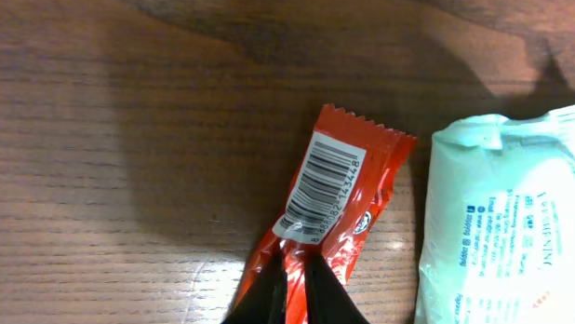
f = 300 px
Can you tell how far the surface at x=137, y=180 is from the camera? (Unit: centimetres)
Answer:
8.3 cm.
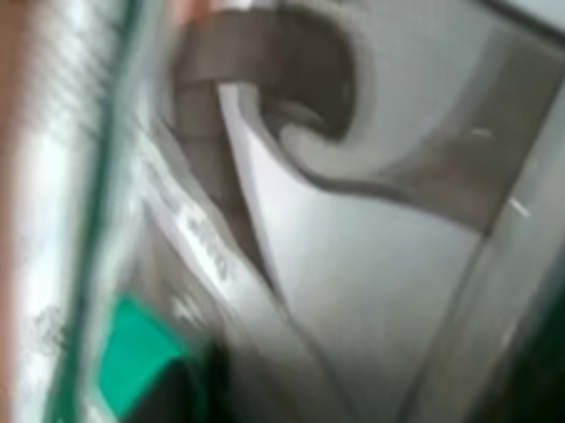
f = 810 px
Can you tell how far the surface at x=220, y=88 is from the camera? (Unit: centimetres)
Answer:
13.2 cm.
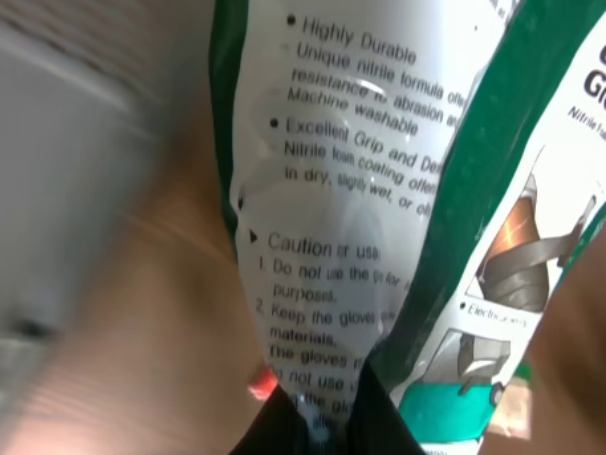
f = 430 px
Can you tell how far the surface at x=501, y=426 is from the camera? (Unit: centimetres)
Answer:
53.5 cm.
